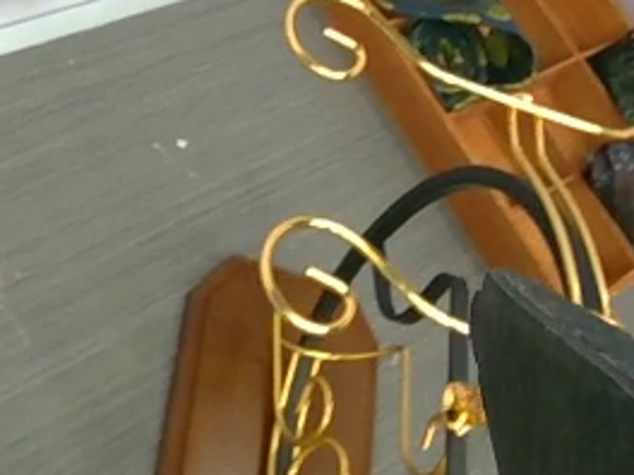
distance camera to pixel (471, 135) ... 78.0 cm
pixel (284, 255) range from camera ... 66.2 cm
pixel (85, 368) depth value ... 56.8 cm
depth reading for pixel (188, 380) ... 58.3 cm
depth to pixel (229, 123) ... 68.2 cm
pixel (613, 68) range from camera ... 80.9 cm
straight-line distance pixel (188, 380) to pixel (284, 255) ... 12.3 cm
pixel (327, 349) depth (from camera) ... 63.5 cm
